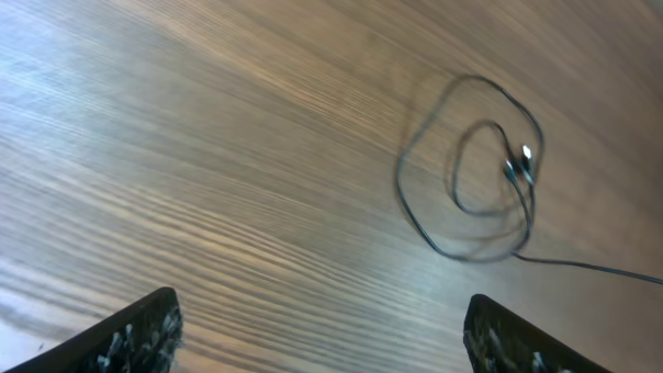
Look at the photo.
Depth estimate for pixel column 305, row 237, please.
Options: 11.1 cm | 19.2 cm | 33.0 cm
33.0 cm
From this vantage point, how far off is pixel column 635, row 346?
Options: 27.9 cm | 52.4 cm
52.4 cm
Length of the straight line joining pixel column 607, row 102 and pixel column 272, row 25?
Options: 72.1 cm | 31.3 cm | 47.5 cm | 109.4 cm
47.5 cm
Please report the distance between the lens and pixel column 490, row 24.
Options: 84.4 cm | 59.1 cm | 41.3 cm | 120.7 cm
41.3 cm
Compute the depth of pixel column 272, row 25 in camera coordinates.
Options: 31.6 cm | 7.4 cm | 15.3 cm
31.6 cm
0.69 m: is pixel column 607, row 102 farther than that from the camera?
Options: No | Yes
No
